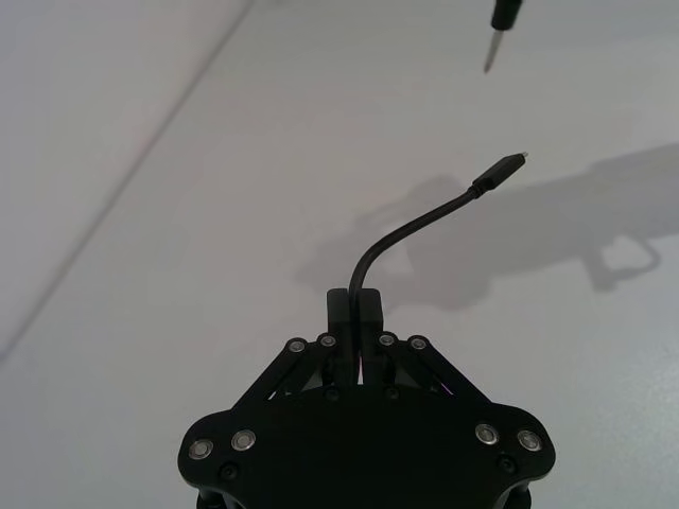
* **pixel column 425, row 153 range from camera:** 31.8 cm
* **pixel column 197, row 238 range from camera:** 32.8 cm
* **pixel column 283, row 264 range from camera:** 29.1 cm
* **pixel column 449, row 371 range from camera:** 14.0 cm
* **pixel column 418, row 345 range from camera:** 15.0 cm
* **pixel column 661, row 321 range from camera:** 20.7 cm
